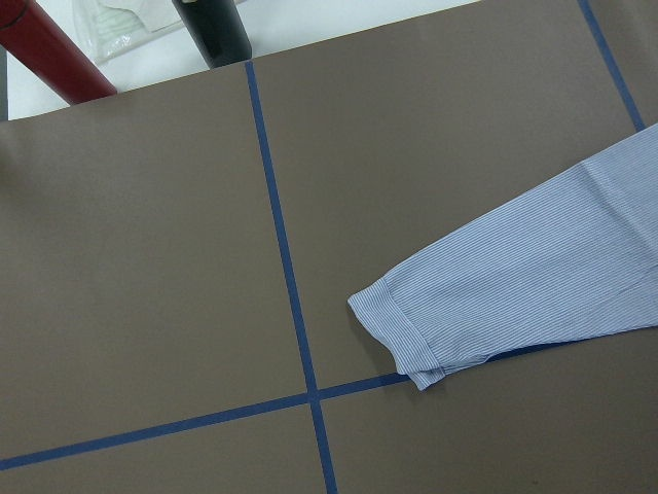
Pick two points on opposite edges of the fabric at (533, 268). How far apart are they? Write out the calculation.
True span: about 14.9 cm
Opposite edges: (499, 206), (572, 340)
Apparent span = sqrt((572 - 499)^2 + (340 - 206)^2) = 153 px
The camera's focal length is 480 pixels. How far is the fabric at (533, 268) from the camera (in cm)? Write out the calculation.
Distance from the camera = focal length * true span / apparent span = 480 * 14.9 / 153 = 46.7 cm
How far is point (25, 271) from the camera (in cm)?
54.0
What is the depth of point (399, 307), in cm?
48.5
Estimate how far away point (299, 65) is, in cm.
57.4
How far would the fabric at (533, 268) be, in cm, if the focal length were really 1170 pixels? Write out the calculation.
Distance from the camera = focal length * true span / apparent span = 1170 * 14.9 / 153 = 113.9 cm
